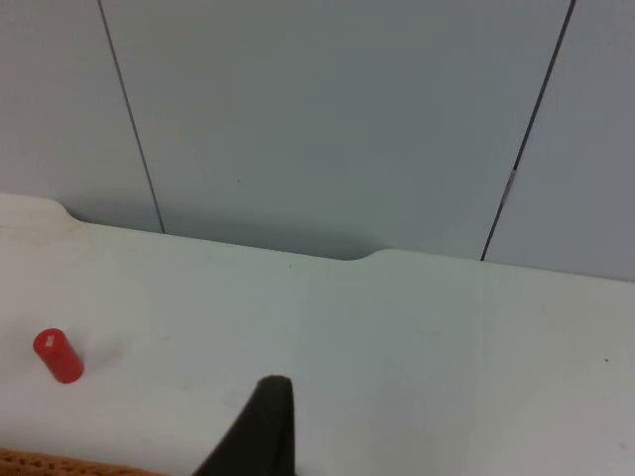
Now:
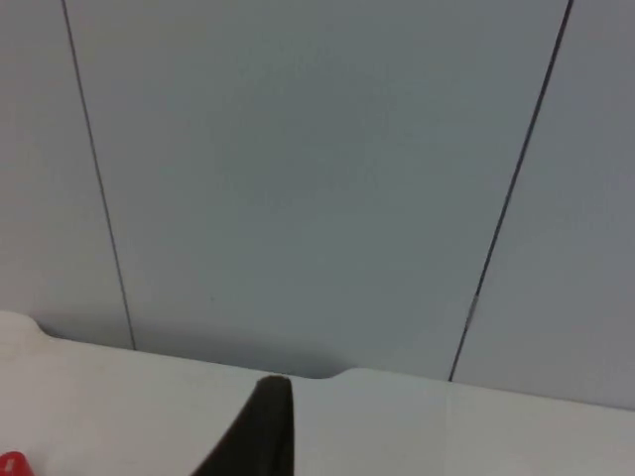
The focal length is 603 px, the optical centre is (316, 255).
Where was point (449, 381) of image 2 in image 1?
[481, 260]
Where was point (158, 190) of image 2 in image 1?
[175, 62]
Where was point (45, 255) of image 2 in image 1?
[65, 136]
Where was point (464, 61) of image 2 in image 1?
out of view
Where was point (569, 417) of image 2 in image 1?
[603, 295]
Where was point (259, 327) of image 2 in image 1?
[286, 209]
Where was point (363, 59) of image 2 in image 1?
out of view
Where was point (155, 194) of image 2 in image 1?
[173, 67]
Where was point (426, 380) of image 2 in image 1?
[457, 260]
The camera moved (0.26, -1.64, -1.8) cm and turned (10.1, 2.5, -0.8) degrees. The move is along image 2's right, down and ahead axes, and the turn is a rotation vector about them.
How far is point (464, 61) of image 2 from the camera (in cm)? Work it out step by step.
Same point in image 1: out of view, so can't triangulate
Depth by eye ≈ 48.7 cm
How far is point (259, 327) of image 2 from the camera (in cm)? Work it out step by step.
Same point in image 1: (286, 209)
Lens distortion: small
With the camera's turn undone = (286, 209) rotated by (-10.1, -2.5, 0.8) degrees = (259, 315)
Parallax in y = 315 - 327 = -12 px
Pixels from centre = 315 - 255 = 60 px
Depth = (focal length · move down - pixels from centre · move ahead) / parallax = (603 · (-1.64) - 60 · (-1.8)) / (-12) = (-988.92 - (-108)) / (-12) = -880.92 / (-12) = 73.4 cm
